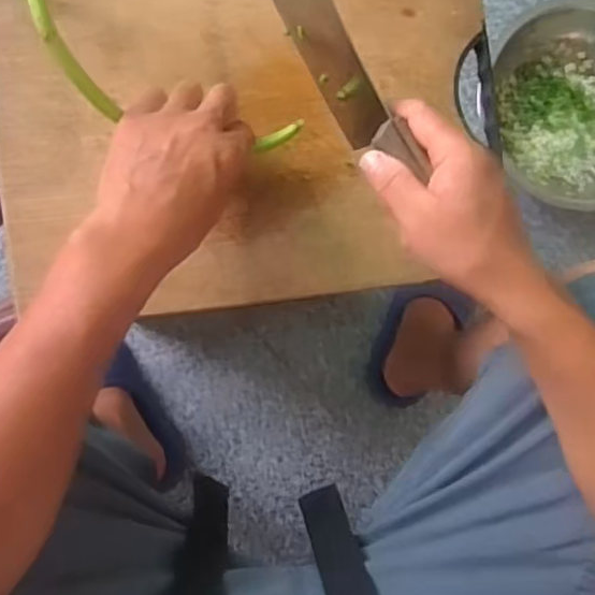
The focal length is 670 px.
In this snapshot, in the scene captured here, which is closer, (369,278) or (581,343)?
(581,343)

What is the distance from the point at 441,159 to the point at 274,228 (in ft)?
0.530

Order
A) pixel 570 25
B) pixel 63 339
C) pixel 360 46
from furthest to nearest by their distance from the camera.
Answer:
pixel 570 25
pixel 360 46
pixel 63 339

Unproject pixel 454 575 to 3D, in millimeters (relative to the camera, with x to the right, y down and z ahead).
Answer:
(107, 190, 457)

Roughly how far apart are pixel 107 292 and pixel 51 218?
141 millimetres

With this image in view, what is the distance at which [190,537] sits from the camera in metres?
0.484

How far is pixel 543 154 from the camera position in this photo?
0.940 metres

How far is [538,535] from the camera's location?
1.491 feet

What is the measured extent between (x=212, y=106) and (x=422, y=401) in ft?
1.977

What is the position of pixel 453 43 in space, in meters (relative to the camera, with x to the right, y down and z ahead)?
(0.128, -0.207, 0.555)

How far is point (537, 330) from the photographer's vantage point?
0.392 metres

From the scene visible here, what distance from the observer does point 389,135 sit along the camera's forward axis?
1.375 ft

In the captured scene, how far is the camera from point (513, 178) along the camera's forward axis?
93.0 cm

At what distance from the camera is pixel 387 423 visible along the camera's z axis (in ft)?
2.990

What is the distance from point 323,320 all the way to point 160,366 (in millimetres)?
224

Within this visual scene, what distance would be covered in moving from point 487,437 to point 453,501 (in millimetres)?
50

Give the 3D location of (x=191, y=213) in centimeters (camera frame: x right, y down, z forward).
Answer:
(-6.4, -5.1, 41.1)

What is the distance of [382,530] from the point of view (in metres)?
0.481

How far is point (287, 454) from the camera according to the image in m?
0.890

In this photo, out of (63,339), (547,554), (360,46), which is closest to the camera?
(63,339)

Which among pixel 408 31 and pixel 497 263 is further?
pixel 408 31

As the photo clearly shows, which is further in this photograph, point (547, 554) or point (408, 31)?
point (408, 31)

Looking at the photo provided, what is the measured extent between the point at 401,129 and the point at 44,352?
247 millimetres
